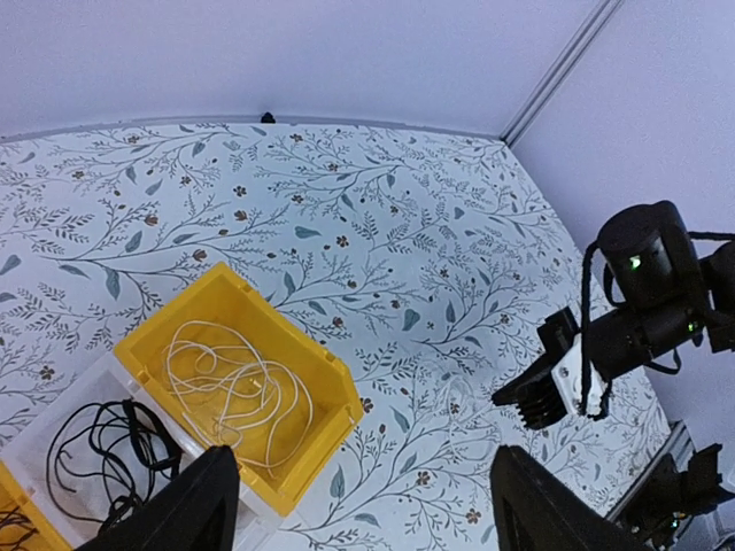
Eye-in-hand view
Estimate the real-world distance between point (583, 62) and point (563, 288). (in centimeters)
48 cm
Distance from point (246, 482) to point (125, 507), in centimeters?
11 cm
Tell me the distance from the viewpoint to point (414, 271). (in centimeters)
50 cm
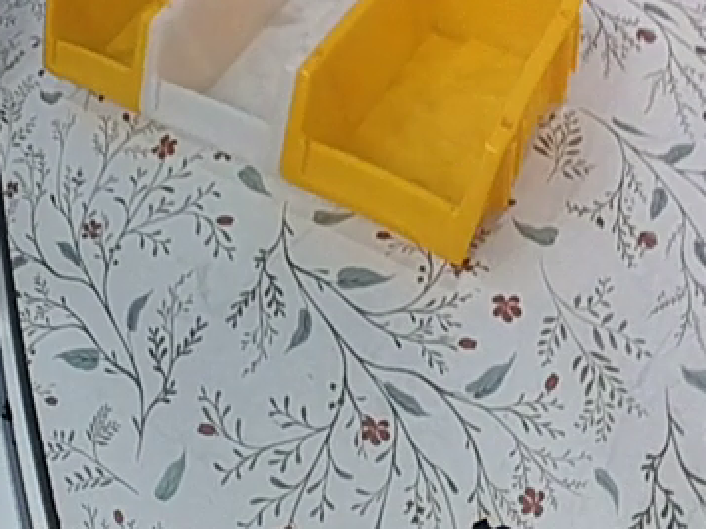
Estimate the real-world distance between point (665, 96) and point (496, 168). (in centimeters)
18 cm
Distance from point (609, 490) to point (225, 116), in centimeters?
30 cm
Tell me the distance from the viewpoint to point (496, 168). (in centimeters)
32 cm
